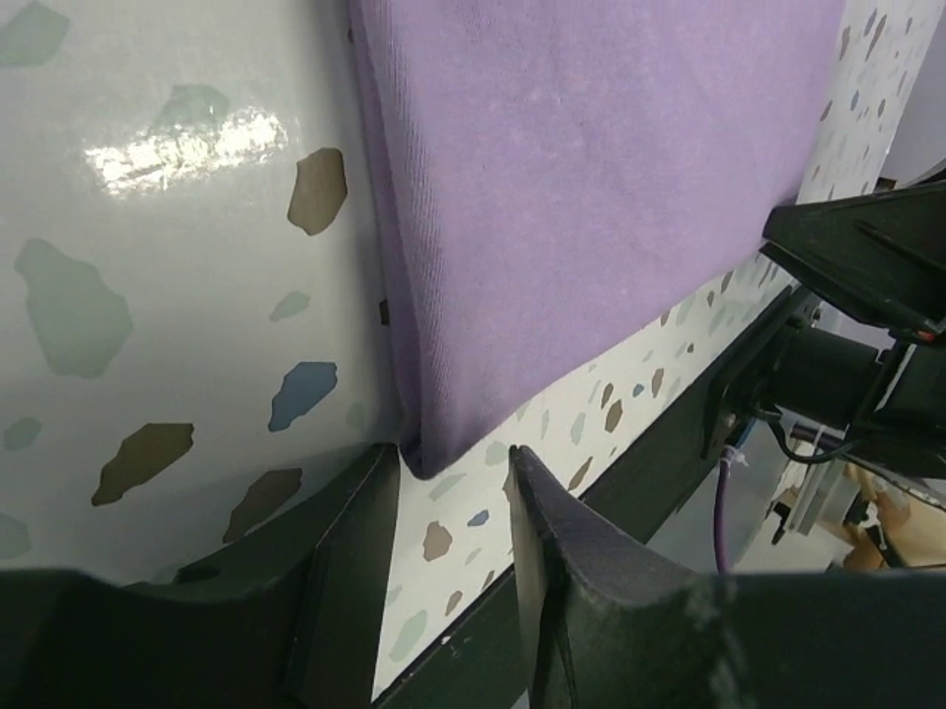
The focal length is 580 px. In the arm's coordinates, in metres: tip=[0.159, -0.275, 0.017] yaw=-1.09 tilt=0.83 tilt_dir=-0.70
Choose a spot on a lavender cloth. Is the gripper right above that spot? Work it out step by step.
Lavender cloth: pixel (583, 158)
Where the gripper would land: (450, 454)
Error right in the picture: about 0.049 m
Error up in the picture: about 0.066 m
Picture right, in the arm's axes = (cos(yaw), sin(yaw)) = (cos(-1.09), sin(-1.09)) = (0.462, -0.887)
Picture up, in the arm's axes = (-sin(yaw), cos(yaw)) = (0.887, 0.462)
Move = error right * picture right + error up * picture up = 0.049 * (0.462, -0.887) + 0.066 * (0.887, 0.462) = (0.081, -0.013) m
Target = tip + move = (0.159, -0.275) + (0.081, -0.013) = (0.240, -0.288) m
Distance to move = sqrt(0.081^2 + (-0.013)^2) = 0.082 m
Lined up (within 0.02 m)? 0.082 >= 0.02, so no
